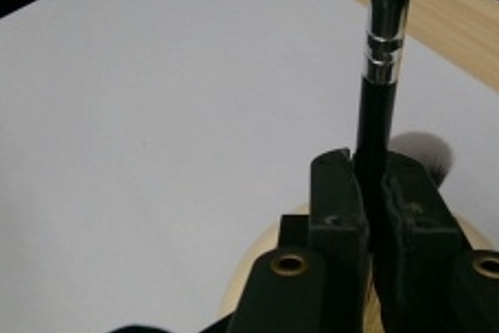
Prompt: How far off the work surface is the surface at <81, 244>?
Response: Its height is 0.0 cm.

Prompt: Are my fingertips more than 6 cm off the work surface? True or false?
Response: true

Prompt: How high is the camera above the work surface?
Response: The camera is at 24.9 cm.

